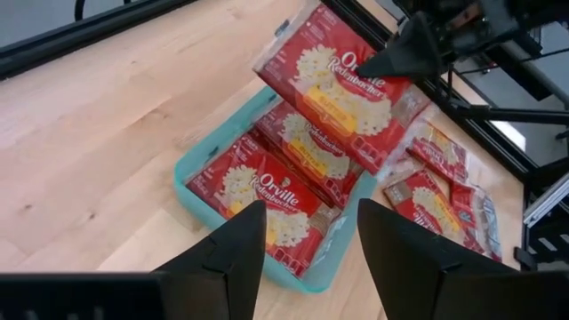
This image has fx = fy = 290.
Q: Distance of the spot at pixel (117,156) from the lens (centimetres)?
A: 30.7 cm, roughly.
Q: How far back from the lens is the spot at pixel (524,64) (centimetres)?
A: It's roughly 79.9 cm from the lens.
Q: Which is closest to the camera between the teal tray at (185,169) and the spot at pixel (397,173)?
A: That would be the teal tray at (185,169).
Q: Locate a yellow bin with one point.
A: I don't see the yellow bin anywhere in the frame.
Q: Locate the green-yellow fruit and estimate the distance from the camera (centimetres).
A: I can't tell, because I don't see any green-yellow fruit.
